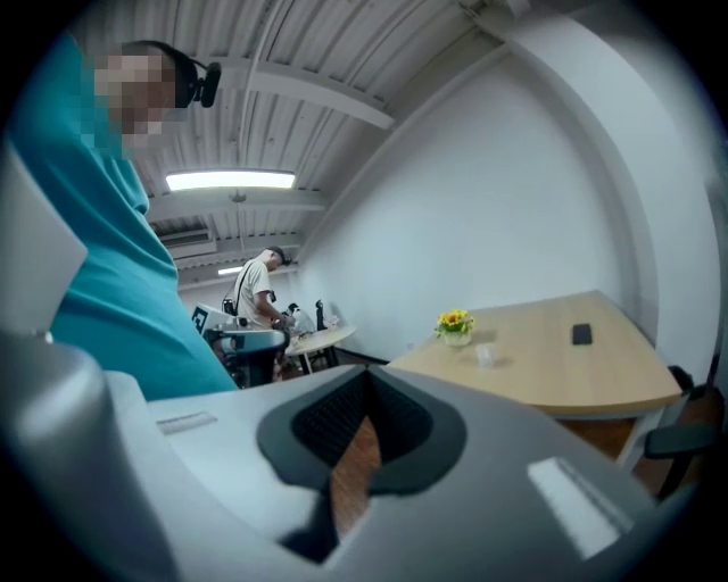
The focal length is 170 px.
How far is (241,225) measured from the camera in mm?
2919

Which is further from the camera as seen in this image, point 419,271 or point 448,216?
point 419,271

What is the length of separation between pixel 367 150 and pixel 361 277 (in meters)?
1.678

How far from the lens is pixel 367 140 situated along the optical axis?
1.704 meters

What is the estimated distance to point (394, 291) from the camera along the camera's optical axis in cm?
200.5

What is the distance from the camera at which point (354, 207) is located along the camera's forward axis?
7.530 feet

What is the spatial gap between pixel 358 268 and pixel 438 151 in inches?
68.28

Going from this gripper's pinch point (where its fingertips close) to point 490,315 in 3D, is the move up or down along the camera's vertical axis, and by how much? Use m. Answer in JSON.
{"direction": "down", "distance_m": 0.173}

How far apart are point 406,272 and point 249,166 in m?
2.335

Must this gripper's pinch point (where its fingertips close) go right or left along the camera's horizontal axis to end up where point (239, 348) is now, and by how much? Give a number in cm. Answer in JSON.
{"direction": "left", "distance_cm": 17.4}

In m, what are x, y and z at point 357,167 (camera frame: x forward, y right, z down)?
(1.958, -0.094, -1.510)

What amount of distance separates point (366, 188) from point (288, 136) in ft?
3.683

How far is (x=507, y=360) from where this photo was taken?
1.701 ft

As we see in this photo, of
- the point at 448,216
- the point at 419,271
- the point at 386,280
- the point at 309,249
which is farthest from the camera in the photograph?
the point at 309,249

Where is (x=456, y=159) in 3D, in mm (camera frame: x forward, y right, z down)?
(1114, 746, -1019)

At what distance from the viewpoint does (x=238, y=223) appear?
2.824 m

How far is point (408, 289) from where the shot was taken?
5.982ft

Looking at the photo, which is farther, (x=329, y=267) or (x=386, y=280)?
(x=329, y=267)

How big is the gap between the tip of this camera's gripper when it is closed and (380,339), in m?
2.403

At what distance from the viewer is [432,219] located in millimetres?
1439

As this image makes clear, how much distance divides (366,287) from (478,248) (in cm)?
153.0

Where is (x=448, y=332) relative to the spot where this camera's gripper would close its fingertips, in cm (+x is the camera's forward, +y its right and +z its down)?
(64.6, 40.5, 17.5)

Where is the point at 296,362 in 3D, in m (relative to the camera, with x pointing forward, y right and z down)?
(2.917, -1.282, 1.448)

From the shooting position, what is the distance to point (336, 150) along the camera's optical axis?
6.238 feet

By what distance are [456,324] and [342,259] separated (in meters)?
2.257

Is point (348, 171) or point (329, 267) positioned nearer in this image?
point (348, 171)

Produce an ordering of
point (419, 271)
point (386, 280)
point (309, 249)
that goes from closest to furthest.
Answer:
point (419, 271) → point (386, 280) → point (309, 249)
